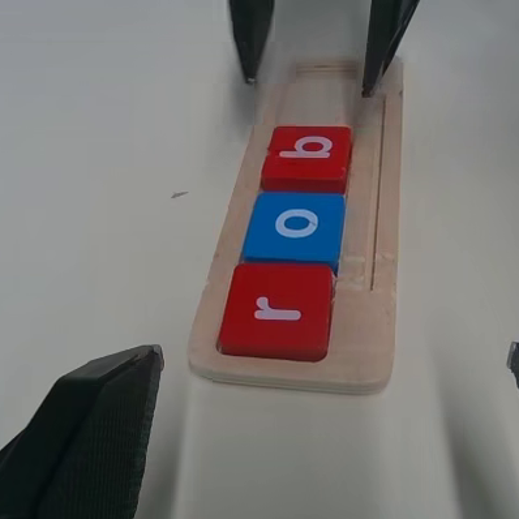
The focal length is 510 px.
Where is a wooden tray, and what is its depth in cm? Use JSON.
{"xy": [320, 91], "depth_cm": 20.6}
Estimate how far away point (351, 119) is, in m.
0.191
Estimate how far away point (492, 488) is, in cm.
11.7
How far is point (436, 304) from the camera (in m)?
0.147
